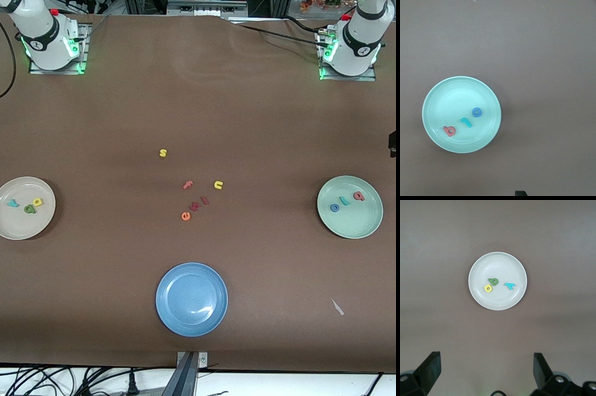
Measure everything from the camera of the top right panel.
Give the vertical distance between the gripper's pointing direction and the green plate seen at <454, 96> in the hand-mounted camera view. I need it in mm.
Up: 83 millimetres.

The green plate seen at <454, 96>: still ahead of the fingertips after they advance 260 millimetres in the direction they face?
Yep.

